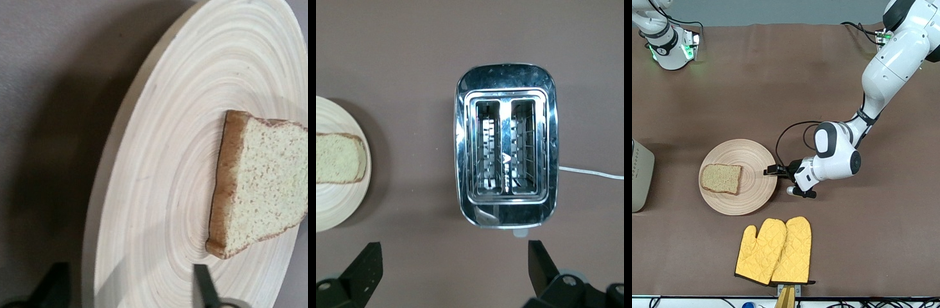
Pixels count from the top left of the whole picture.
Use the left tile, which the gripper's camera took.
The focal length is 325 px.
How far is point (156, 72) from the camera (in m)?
0.14
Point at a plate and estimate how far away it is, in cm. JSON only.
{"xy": [156, 214], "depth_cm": 19.8}
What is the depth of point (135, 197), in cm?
16.6
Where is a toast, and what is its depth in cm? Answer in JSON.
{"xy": [265, 181], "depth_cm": 27.8}
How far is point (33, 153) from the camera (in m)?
0.15
